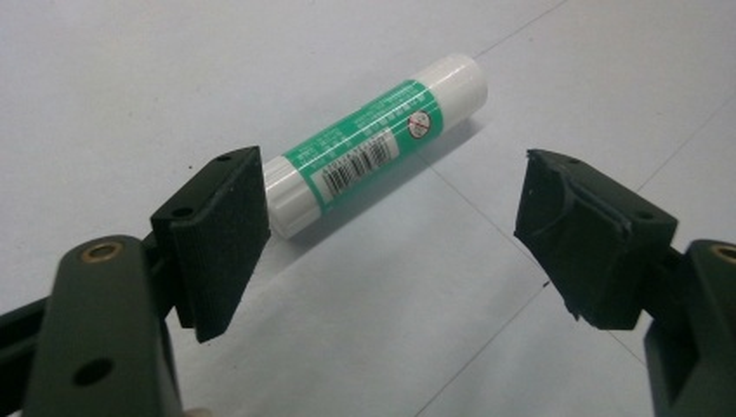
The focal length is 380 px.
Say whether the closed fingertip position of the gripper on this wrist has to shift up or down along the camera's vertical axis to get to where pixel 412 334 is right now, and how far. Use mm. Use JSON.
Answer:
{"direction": "down", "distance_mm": 45}

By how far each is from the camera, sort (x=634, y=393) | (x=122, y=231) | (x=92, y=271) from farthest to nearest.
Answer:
(x=122, y=231)
(x=634, y=393)
(x=92, y=271)

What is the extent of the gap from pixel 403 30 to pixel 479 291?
0.449ft

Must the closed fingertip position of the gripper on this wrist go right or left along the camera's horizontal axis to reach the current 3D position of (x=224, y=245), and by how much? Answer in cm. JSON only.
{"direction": "left", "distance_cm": 3.7}

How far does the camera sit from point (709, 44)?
0.19 metres

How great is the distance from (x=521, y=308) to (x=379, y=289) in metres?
0.05

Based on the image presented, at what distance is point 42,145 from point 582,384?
0.22m

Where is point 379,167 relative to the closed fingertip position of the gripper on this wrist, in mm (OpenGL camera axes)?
(-1, 10, -24)

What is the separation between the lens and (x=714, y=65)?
7.06 inches

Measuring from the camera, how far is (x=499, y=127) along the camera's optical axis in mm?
162

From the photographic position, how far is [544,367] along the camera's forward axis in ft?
0.39

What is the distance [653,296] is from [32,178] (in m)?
0.21

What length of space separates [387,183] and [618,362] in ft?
0.32

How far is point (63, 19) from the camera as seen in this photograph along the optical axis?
195 mm

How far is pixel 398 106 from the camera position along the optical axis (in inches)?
5.28

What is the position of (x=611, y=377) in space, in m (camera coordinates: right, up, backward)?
(0.076, -0.053, -0.117)

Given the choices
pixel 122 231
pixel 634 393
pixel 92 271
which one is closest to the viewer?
pixel 92 271

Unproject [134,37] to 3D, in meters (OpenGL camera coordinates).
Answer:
(-0.118, 0.087, -0.189)

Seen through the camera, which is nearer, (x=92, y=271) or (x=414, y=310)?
(x=92, y=271)

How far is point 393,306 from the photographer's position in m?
0.13

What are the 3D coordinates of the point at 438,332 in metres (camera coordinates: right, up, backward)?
(0.023, -0.040, -0.122)

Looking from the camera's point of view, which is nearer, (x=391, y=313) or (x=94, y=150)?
(x=391, y=313)

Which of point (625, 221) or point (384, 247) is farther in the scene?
point (384, 247)

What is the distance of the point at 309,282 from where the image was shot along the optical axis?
13.0 cm

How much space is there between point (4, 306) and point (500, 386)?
0.16 metres

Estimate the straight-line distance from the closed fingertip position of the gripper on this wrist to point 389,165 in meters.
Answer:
0.03

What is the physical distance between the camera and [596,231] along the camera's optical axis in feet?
0.25
